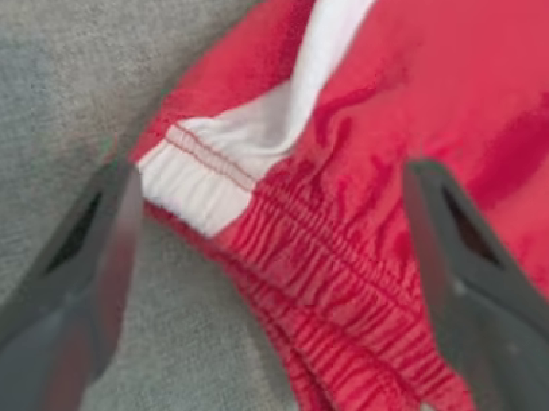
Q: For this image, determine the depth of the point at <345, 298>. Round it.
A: 6 in.
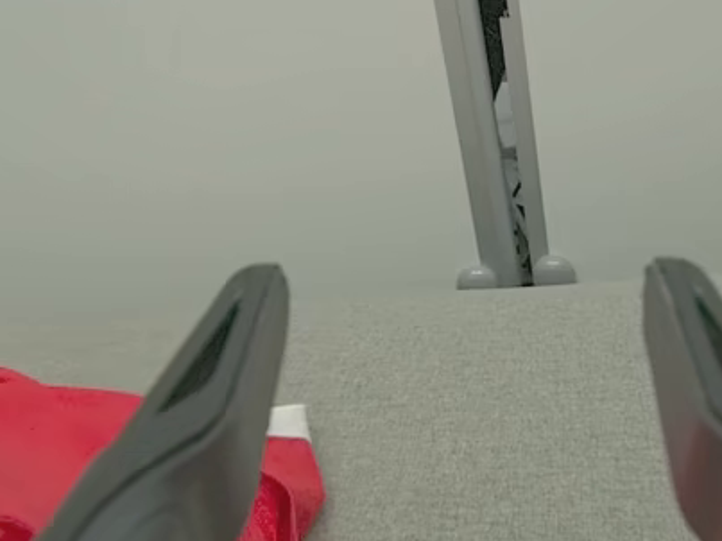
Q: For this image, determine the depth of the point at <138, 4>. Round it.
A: 30 in.
